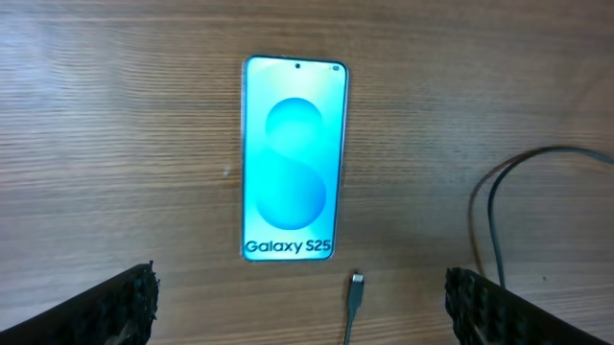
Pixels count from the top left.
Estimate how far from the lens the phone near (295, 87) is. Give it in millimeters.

209 millimeters

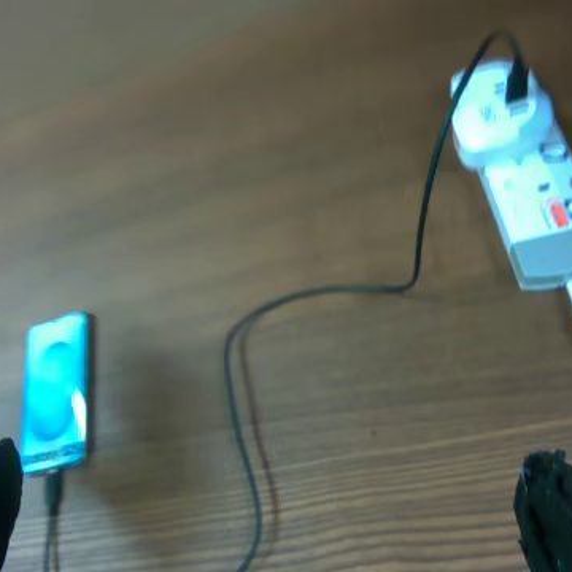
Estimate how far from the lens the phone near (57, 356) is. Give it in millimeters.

489 millimeters

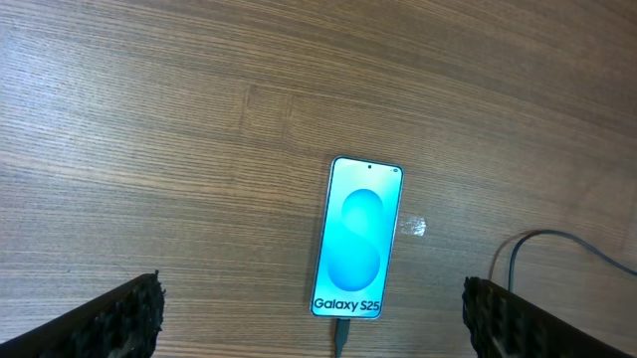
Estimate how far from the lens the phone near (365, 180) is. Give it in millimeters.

294 millimeters

